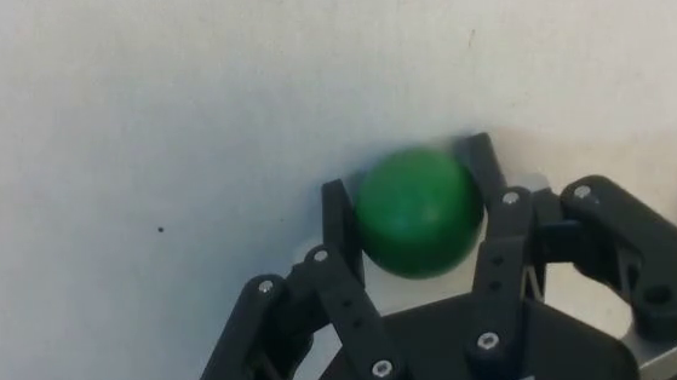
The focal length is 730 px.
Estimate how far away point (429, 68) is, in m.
0.238
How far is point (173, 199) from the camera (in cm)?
27.3
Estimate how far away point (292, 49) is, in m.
0.236
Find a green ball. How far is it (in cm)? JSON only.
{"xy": [419, 213], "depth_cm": 23.1}
